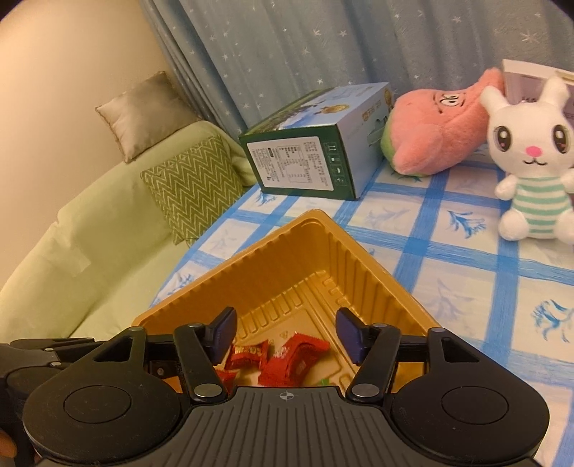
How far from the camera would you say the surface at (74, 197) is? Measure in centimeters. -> Its depth is about 105 centimeters.
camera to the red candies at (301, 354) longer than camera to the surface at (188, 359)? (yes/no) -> Yes
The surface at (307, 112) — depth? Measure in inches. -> Depth: 16 inches.
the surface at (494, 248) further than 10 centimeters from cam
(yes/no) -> Yes
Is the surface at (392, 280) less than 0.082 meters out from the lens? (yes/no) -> No
